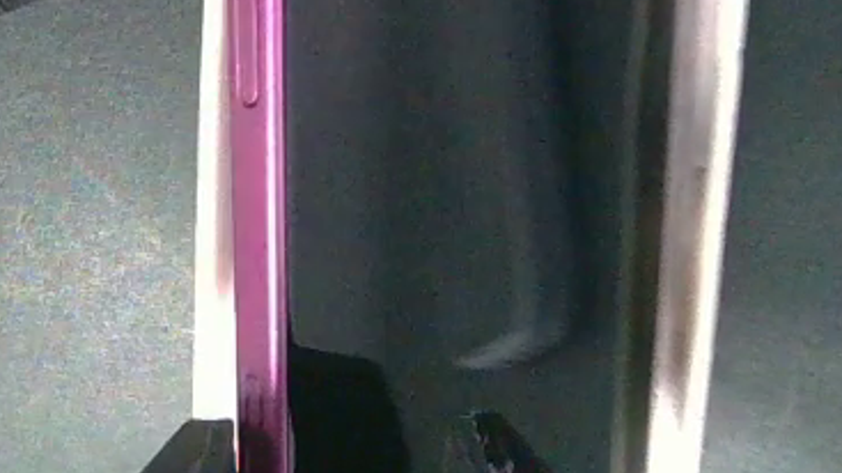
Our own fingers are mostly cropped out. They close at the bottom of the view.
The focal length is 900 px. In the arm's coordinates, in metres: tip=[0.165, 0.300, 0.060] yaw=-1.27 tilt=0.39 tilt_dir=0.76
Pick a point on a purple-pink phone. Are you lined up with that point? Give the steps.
Purple-pink phone: at (264, 262)
Where the gripper would land: (401, 321)
Error right in the image ≈ -0.010 m
Error up in the image ≈ 0.020 m
Image right, in the arm's axes = (cos(yaw), sin(yaw)) = (cos(-1.27), sin(-1.27)) = (0.296, -0.955)
Image up, in the arm's axes = (-sin(yaw), cos(yaw)) = (0.955, 0.296)
Move = error right · image right + error up · image up = -0.010 · (0.296, -0.955) + 0.020 · (0.955, 0.296) = (0.016, 0.015) m
New position = tip + move = (0.165, 0.300) + (0.016, 0.015) = (0.181, 0.315) m
Distance to move = √(0.016² + 0.015²) = 0.022 m
Lined up (within 0.02 m)? 0.022 ≥ 0.02, so no
